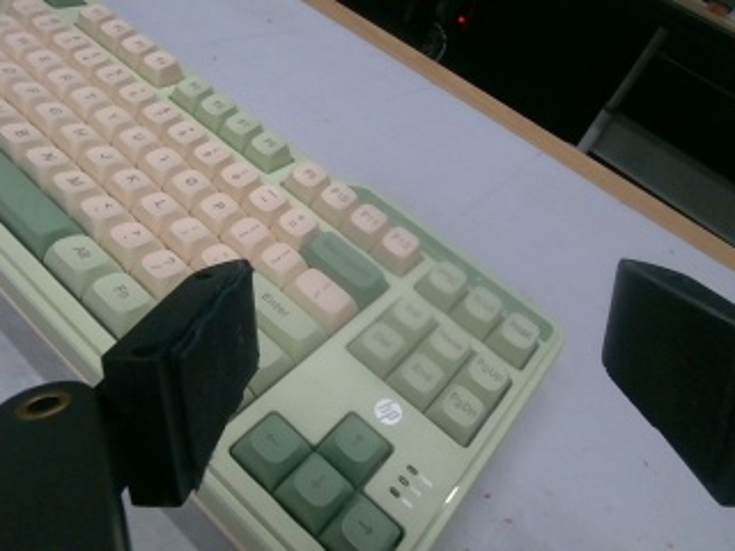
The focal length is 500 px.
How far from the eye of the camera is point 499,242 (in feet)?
1.036

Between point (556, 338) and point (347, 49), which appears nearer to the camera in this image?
point (556, 338)

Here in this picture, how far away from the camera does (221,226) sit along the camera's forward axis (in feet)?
0.705

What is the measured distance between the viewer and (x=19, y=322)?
192 millimetres

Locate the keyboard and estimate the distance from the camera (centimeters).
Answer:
[191,216], 21.9 centimeters

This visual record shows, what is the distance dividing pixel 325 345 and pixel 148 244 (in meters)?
0.078

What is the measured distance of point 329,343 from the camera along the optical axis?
19.3 cm

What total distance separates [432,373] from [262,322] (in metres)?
0.066

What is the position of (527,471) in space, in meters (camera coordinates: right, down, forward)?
(0.068, 0.083, 0.207)

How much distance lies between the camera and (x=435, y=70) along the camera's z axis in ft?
1.727

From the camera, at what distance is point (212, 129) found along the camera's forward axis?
25.9cm

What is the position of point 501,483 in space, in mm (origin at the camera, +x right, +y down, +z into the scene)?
(55, 85, 200)

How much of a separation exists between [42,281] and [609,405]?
0.255m

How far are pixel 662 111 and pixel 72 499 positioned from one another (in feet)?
5.624

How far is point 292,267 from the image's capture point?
0.206 m

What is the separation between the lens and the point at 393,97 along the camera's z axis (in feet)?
1.362

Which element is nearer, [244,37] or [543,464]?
[543,464]
